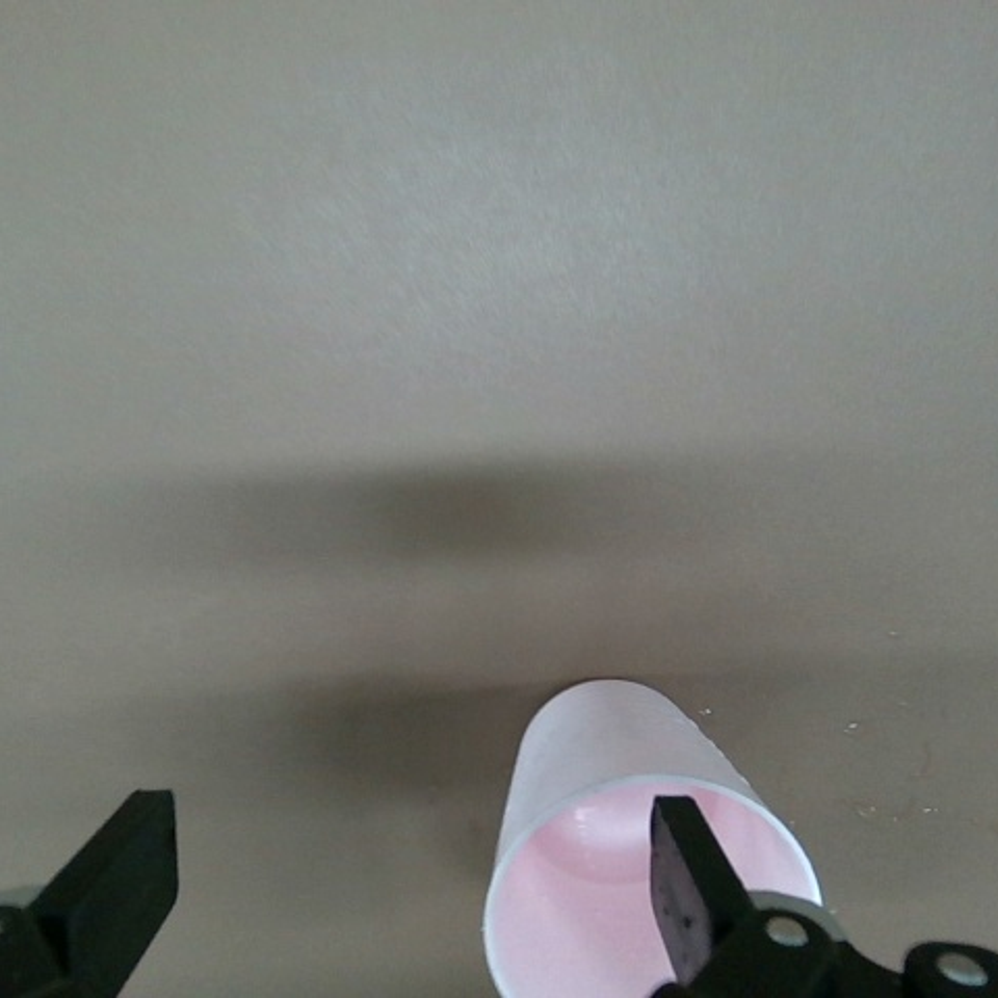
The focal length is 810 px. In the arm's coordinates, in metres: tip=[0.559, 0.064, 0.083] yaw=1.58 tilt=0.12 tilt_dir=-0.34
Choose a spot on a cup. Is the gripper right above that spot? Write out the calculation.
Cup: pixel (608, 947)
Where the gripper would land: (447, 645)
Offset right in the picture ≈ 0.045 m
Offset up in the picture ≈ -0.070 m
Picture right, in the arm's axes = (cos(yaw), sin(yaw)) = (cos(1.58), sin(1.58)) = (-0.009, 1.000)
Picture up, in the arm's axes = (-sin(yaw), cos(yaw)) = (-1.000, -0.009)
Move = offset right × picture right + offset up × picture up = 0.045 × (-0.009, 1.000) + (-0.070) × (-1.000, -0.009) = (0.070, 0.046) m
New position = tip + move = (0.559, 0.064) + (0.070, 0.046) = (0.629, 0.110) m
Distance to move = √(0.070² + 0.046²) = 0.084 m
Lined up (within 0.02 m)? 0.084 ≥ 0.02, so no
